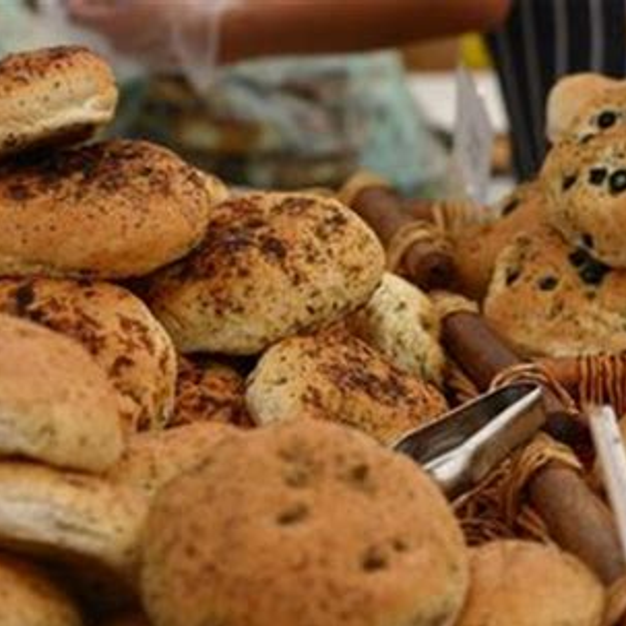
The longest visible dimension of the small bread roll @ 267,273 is 106 mm.
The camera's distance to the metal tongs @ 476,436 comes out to 1095 mm.
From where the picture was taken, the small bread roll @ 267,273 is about 1186 mm away.
